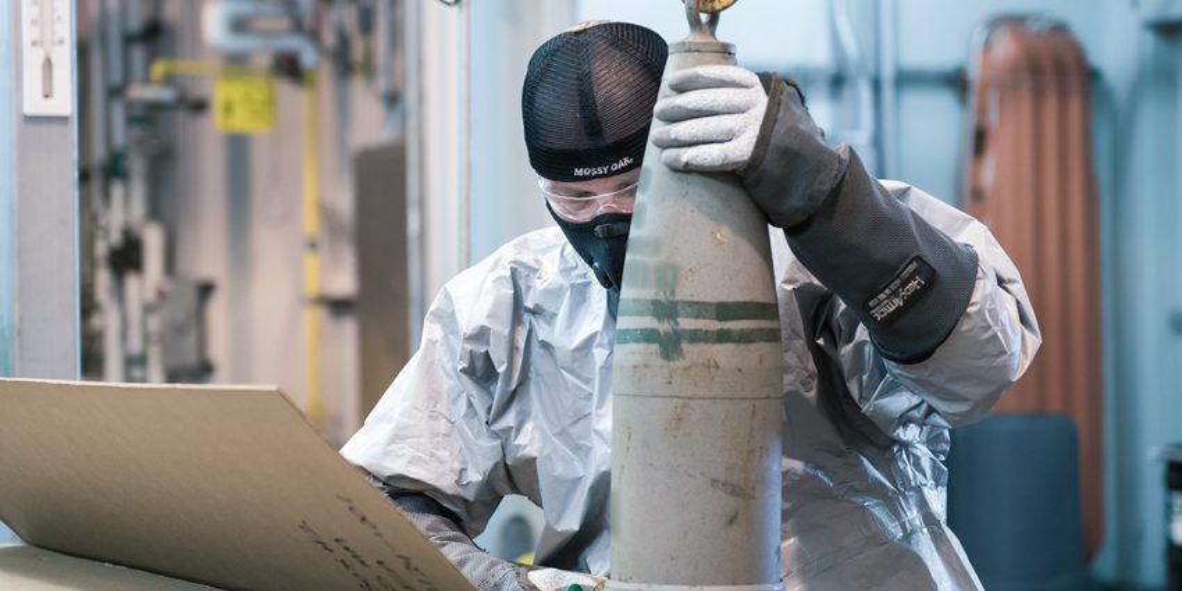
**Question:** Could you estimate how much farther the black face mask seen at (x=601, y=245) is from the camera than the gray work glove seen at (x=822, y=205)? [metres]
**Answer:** 0.31 metres farther.

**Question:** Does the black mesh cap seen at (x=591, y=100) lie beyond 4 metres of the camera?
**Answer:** Nope.

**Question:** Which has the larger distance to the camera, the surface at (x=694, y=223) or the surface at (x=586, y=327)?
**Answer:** The surface at (x=586, y=327) lies farther out.

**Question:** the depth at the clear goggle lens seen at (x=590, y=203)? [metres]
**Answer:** Estimated at 2.29 metres.

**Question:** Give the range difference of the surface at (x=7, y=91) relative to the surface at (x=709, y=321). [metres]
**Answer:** Roughly 0.81 metres farther from the camera.

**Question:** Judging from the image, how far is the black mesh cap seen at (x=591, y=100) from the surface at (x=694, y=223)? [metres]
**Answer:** Just about 0.37 metres.

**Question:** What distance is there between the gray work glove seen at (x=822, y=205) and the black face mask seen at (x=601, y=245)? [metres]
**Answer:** Best guess: 0.37 metres.

